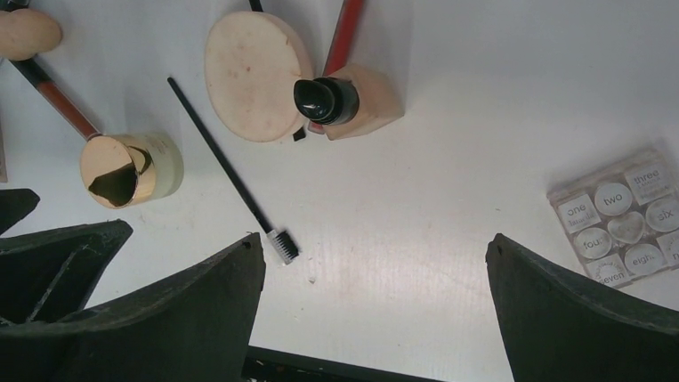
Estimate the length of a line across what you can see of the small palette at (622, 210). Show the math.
True size ≈ 6.9 cm
Edge pixels: (602, 170), (653, 273)
Apparent size = sqrt((653 - 602)^2 + (273 - 170)^2) = 115 px
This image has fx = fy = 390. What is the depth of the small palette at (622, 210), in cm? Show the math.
Distance = focal length * true size / apparent size = 390 * 6.9 / 115 = 23.4 cm
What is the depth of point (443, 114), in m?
0.253
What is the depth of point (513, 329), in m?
0.120
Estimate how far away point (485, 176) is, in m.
0.254
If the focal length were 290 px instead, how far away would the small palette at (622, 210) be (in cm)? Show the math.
Distance = focal length * true size / apparent size = 290 * 6.9 / 115 = 17.4 cm
